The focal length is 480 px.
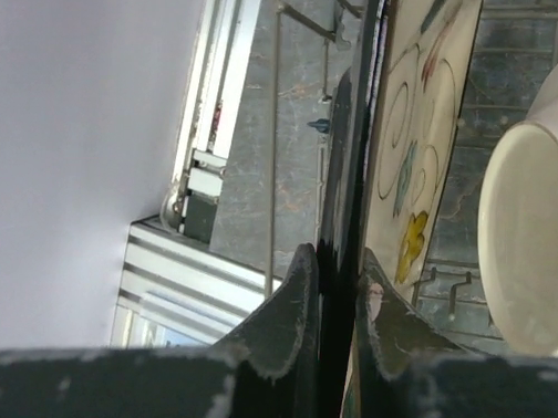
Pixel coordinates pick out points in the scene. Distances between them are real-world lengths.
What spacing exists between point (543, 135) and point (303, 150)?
23.3 cm

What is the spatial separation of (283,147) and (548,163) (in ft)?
0.821

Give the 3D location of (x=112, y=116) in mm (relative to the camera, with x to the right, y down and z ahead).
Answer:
(-138, -78, 423)

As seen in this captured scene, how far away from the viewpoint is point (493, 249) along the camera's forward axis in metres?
0.263

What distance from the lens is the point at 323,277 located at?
115mm

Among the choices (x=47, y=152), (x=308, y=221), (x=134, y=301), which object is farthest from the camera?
(x=134, y=301)

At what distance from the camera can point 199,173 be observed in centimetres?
48.3

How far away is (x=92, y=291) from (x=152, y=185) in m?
0.115

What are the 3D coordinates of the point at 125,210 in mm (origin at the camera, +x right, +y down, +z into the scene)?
(-145, 1, 483)

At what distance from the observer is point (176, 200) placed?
503 millimetres

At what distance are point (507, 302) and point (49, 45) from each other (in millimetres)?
339

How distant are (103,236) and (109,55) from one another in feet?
0.542

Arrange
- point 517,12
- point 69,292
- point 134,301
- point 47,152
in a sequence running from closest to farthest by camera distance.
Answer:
point 517,12 → point 47,152 → point 69,292 → point 134,301

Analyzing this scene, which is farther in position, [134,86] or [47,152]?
[134,86]

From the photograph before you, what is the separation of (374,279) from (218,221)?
14.16 inches

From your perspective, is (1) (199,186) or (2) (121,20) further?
(1) (199,186)

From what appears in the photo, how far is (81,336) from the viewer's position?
0.490 m

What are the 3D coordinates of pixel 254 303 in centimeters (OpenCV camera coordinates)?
(-2.2, 8.8, 45.9)

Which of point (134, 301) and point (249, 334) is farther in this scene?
point (134, 301)

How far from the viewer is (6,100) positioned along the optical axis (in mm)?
334

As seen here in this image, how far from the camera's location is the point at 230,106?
1.486 feet

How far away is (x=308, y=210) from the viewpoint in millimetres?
422

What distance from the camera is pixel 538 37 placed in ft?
1.067
